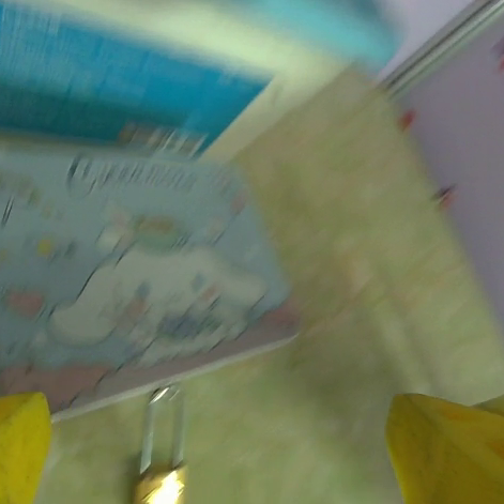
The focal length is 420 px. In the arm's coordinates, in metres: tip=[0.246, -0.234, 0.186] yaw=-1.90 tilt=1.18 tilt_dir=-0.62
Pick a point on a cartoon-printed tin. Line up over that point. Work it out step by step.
Cartoon-printed tin: pixel (119, 273)
Spot straight below the gripper: (29, 462)
Gap right in the image ~ 0.006 m
Gap up in the image ~ 0.080 m
Image right, in the arm's axes = (cos(yaw), sin(yaw)) = (cos(-1.90), sin(-1.90)) = (-0.323, -0.946)
Image up, in the arm's axes = (-sin(yaw), cos(yaw)) = (0.946, -0.323)
Move = gap right * image right + gap up * image up = 0.006 * (-0.323, -0.946) + 0.080 * (0.946, -0.323) = (0.074, -0.032) m
Goal = tip + move = (0.246, -0.234) + (0.074, -0.032) = (0.320, -0.266) m
Length of the move = sqrt(0.074**2 + (-0.032)**2) = 0.081 m
Lined up before moving (within 0.02 m)? 0.081 >= 0.02, so no
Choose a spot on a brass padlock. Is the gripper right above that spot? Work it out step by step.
Brass padlock: pixel (159, 494)
Spot straight below the gripper: (29, 462)
Gap right in the image ~ 0.067 m
Gap up in the image ~ -0.012 m
Image right, in the arm's axes = (cos(yaw), sin(yaw)) = (cos(-1.90), sin(-1.90)) = (-0.323, -0.946)
Image up, in the arm's axes = (-sin(yaw), cos(yaw)) = (0.946, -0.323)
Move = gap right * image right + gap up * image up = 0.067 * (-0.323, -0.946) + (-0.012) * (0.946, -0.323) = (-0.033, -0.060) m
Goal = tip + move = (0.246, -0.234) + (-0.033, -0.060) = (0.213, -0.294) m
Length of the move = sqrt((-0.033)**2 + (-0.060)**2) = 0.068 m
Lined up (within 0.02 m)? 0.068 >= 0.02, so no
